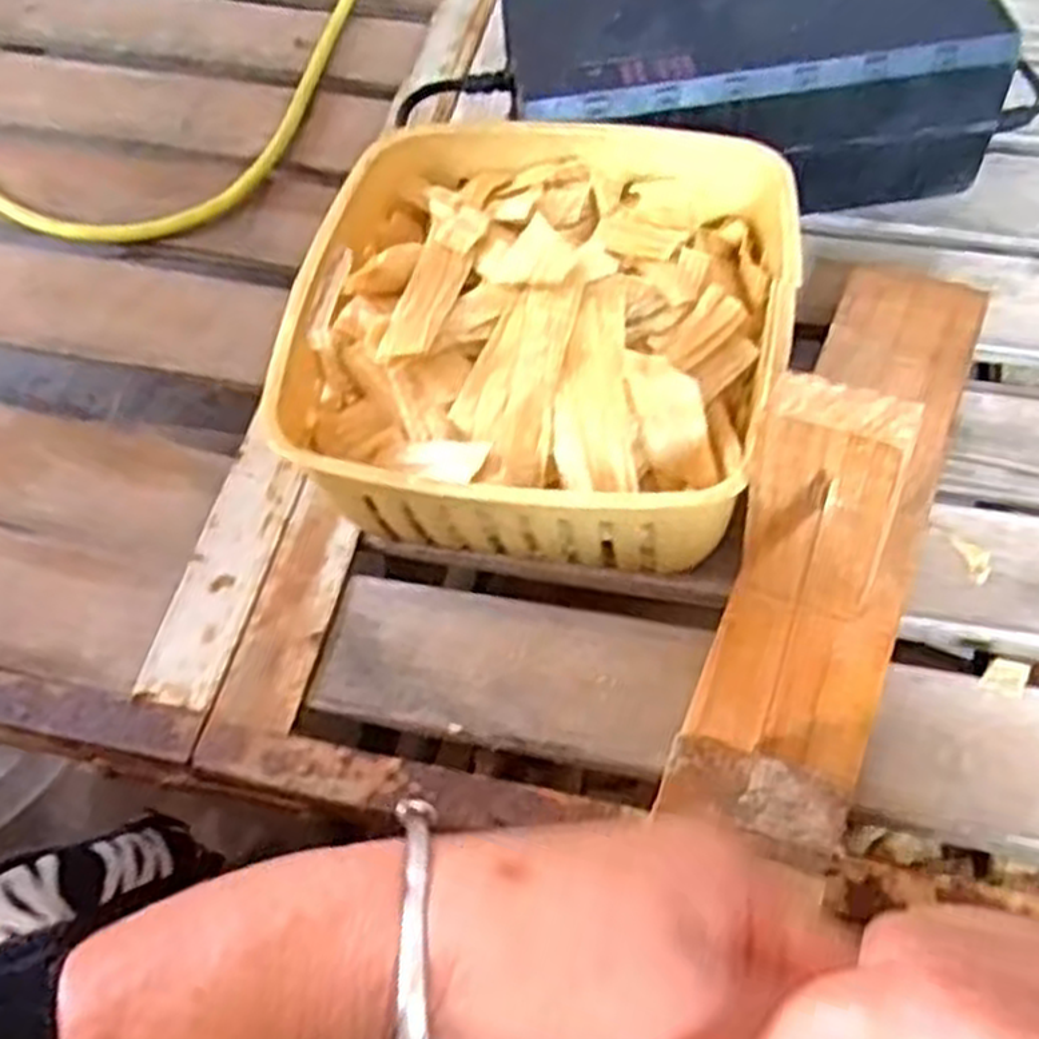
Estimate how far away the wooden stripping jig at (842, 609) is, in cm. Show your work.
Opposite edges: (907, 274), (746, 828)
Actual span ≈ 19.8 cm
Apparent span = √((907 - 746)² + (828 - 274)²) = 577 px
Focal length ≈ 1020 px
Depth = focal length · actual span / apparent span = 1020 · 19.8 / 577 = 35.0 cm
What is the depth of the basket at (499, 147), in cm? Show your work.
Opposite edges: (272, 346), (791, 346)
Actual span ≈ 21.3 cm
Apparent span = 791 - 272 = 519 px
Depth = focal length · actual span / apparent span = 1020 · 21.3 / 519 = 41.9 cm
